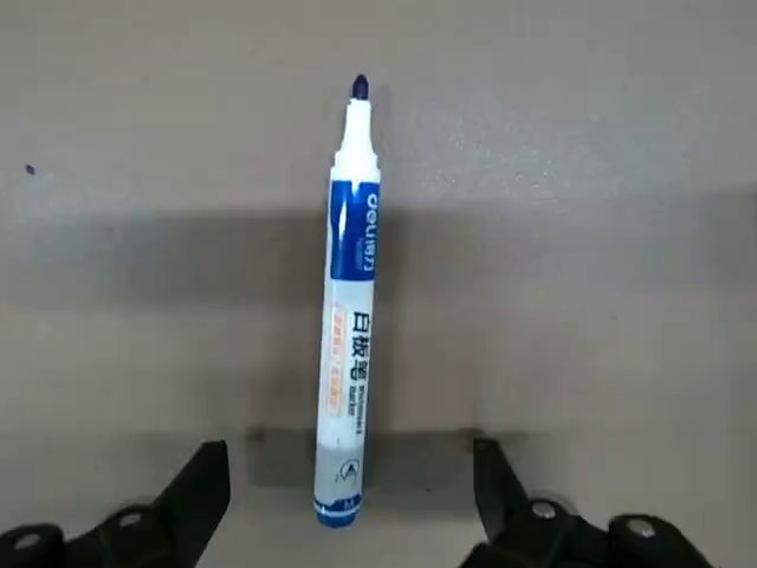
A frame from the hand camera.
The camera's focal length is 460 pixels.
Question: vertical offset of the marker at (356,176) from the tool axis in the tool frame?
Answer: Up by 9 centimeters.

Question: Estimate the distance from the camera to the marker.
Answer: Roughly 13 centimeters.

